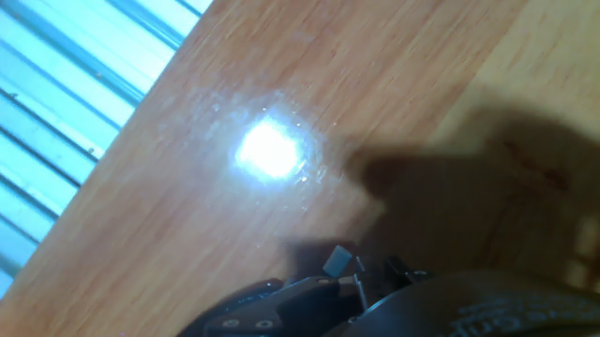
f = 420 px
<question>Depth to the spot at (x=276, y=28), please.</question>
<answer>Around 27.2 centimeters</answer>
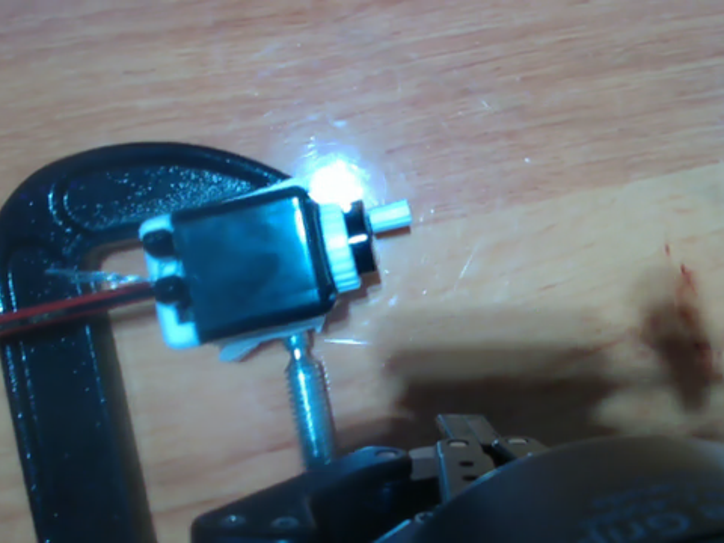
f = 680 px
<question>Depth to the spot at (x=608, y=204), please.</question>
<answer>Around 30.4 centimeters</answer>
